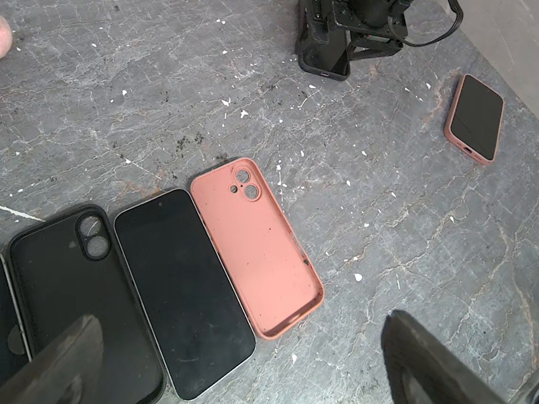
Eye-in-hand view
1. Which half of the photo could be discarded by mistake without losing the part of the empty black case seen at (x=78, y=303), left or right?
Right
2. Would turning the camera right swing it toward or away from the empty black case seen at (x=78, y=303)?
Away from
